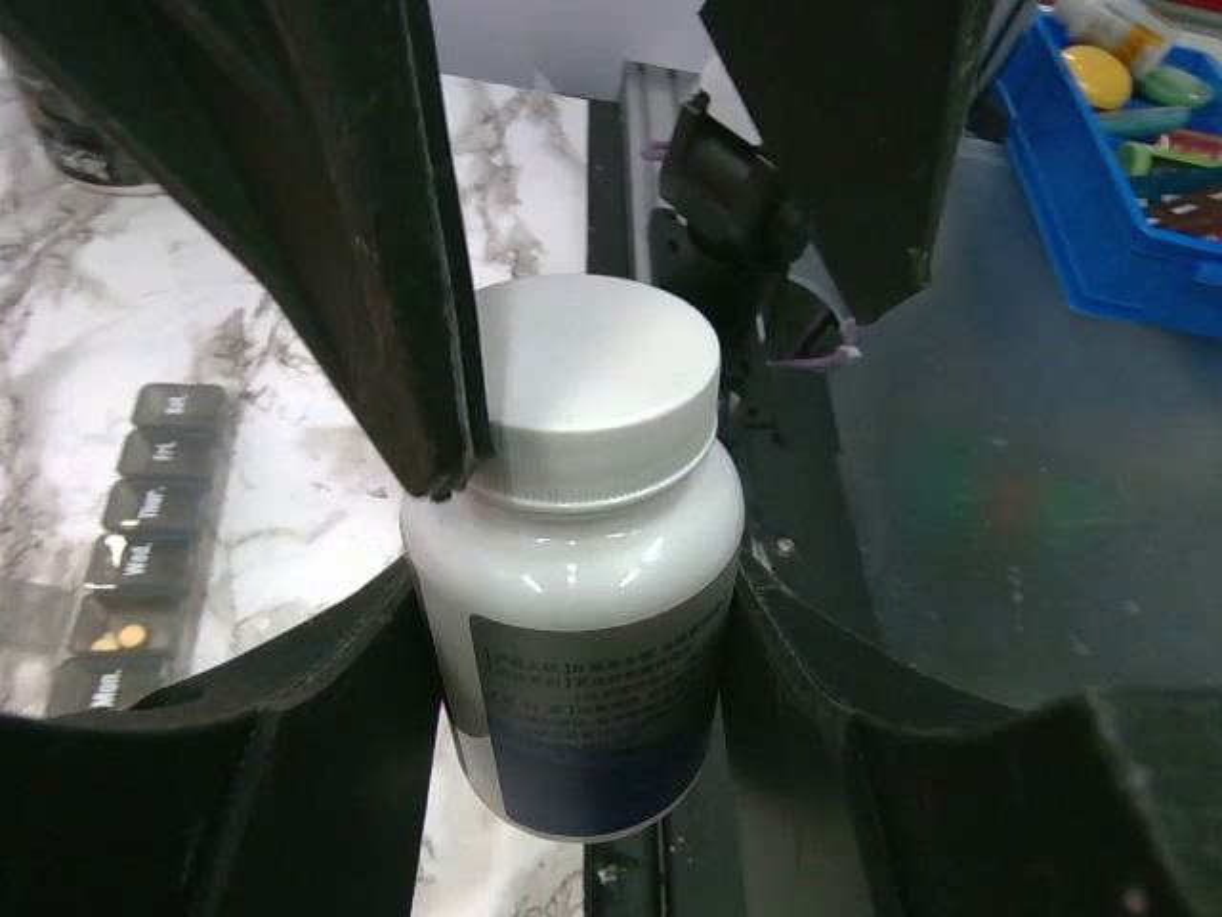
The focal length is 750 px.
Q: Find the true width of the white bottle @ (594, 629). In cm, please. Leave out the unit.
A: 4.6
Q: How far away does the white bottle @ (594, 629) sit from the point where this was shot? In cm, please. Leave out the unit.
A: 9.2
